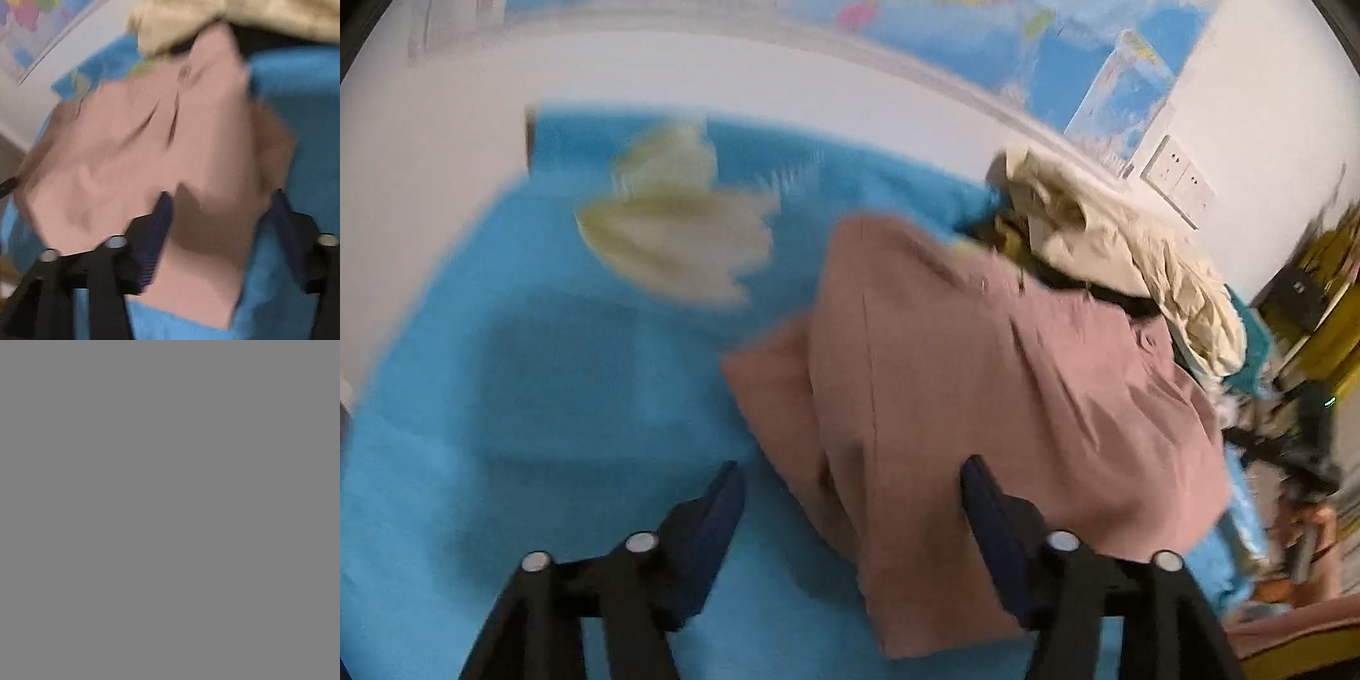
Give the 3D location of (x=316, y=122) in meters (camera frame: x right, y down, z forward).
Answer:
(0.113, -0.035, 0.160)

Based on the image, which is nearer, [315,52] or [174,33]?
[315,52]

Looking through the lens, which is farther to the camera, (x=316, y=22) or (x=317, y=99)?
(x=317, y=99)

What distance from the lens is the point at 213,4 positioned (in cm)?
18.3

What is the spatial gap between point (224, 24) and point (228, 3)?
3.3 cm

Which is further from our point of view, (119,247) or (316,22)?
(316,22)

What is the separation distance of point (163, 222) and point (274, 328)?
0.112 meters

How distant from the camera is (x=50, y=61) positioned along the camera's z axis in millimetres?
623

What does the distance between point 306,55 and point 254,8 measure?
0.073 meters

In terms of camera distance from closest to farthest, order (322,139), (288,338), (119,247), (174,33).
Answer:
(119,247) → (288,338) → (322,139) → (174,33)

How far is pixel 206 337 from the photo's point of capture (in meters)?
0.158

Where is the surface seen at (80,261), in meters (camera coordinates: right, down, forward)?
(-0.033, 0.033, 0.078)

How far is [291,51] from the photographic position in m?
0.194

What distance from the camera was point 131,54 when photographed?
1.616 ft

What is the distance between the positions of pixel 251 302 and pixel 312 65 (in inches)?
8.11

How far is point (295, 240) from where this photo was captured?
0.072 m

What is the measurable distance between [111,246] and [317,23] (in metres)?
0.184

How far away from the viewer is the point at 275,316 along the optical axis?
5.08 inches

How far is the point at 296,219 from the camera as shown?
8.1cm

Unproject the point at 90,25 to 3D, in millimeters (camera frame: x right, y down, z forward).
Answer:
(-199, -315, 458)

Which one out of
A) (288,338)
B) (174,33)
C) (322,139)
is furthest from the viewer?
(174,33)

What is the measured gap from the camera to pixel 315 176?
14.8 cm

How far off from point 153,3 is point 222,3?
0.104m
